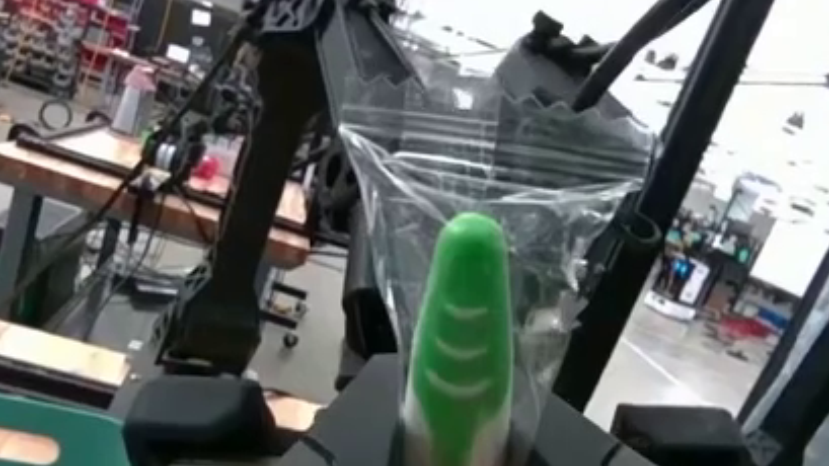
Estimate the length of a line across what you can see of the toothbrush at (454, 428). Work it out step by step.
Real size ≈ 1.2 cm
Endpoints: (403, 426), (506, 431)
Size in pixels = √((506 − 403)² + (431 − 426)²) = 103 px
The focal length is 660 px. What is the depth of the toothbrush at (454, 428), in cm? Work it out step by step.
Depth = focal length × real size / size in pixels = 660 × 1.2 / 103 = 7.7 cm
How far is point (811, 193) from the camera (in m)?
4.623
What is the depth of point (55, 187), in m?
1.524
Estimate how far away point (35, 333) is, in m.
0.735
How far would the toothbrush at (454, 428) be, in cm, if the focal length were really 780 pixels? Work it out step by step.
Depth = focal length × real size / size in pixels = 780 × 1.2 / 103 = 9.1 cm
